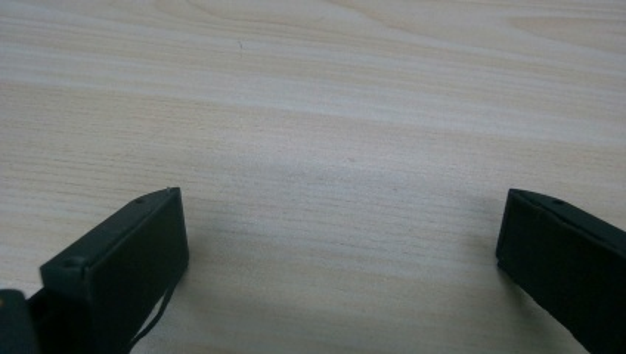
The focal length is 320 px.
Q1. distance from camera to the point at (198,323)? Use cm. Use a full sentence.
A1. Looking through the camera, the point at (198,323) is about 10.6 centimeters away.

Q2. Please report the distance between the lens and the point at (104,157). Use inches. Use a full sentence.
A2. The point at (104,157) is at a depth of 5.5 inches.

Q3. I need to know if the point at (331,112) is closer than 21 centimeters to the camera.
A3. Yes

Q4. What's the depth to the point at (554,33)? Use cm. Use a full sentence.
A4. The depth of the point at (554,33) is 17.7 centimeters.

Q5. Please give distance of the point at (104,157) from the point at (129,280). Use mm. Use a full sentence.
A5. Between the point at (104,157) and the point at (129,280), the distance is 97 millimeters.

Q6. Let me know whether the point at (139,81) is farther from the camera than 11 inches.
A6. No

